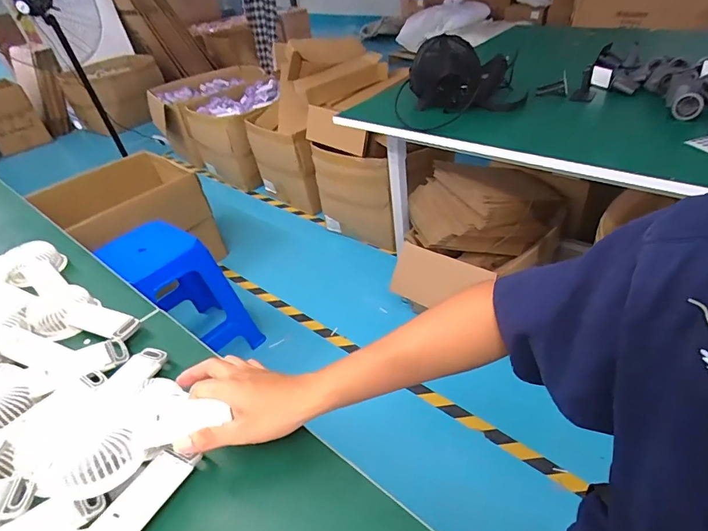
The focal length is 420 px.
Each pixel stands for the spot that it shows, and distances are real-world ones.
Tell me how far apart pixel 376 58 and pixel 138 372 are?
175.0 cm

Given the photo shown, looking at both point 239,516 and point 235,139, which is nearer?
point 239,516

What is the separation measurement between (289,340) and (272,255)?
58.2 centimetres

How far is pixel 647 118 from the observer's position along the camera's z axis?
0.97 meters

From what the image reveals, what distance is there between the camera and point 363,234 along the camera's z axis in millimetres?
1859

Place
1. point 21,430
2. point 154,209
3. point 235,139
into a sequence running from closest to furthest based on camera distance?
point 21,430 < point 154,209 < point 235,139

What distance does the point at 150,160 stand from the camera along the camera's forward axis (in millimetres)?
1934

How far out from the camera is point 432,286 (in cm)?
126.7

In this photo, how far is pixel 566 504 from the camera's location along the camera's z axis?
0.97 meters

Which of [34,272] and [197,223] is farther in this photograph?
[197,223]

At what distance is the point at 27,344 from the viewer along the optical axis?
0.58 m

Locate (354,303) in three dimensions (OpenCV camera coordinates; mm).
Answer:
(5, 182, 1997)

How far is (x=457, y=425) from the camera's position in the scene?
3.826 ft

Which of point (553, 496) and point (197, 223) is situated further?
point (197, 223)

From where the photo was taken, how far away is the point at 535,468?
1.06 metres

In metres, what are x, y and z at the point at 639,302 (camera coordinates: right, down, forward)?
(0.159, 0.020, 0.221)

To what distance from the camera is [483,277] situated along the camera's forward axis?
121.0 cm

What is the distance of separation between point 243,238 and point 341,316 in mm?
571

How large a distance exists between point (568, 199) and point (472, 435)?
86.5cm

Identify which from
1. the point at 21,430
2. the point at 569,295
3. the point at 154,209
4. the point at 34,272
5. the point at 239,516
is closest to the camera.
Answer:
the point at 569,295

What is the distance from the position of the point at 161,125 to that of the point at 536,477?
102.79 inches

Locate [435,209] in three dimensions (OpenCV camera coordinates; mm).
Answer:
(244, -164, 1235)

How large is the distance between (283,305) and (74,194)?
1.08 m
